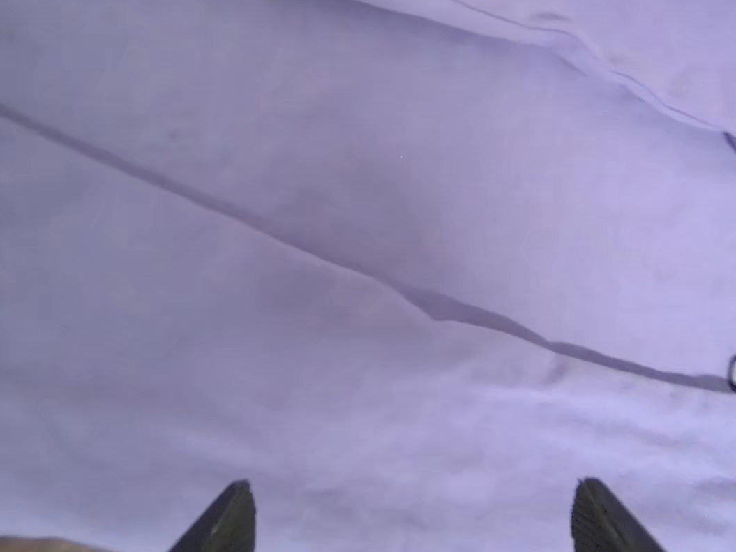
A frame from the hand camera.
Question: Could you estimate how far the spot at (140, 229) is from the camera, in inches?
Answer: It's 5.3 inches away.

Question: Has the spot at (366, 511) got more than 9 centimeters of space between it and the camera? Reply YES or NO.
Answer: YES

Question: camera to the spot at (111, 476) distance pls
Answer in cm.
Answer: It's about 13.6 centimeters away.

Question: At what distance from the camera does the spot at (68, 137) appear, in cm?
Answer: Estimated at 13.3 centimeters.

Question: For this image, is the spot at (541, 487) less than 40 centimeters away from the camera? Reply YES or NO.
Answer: YES

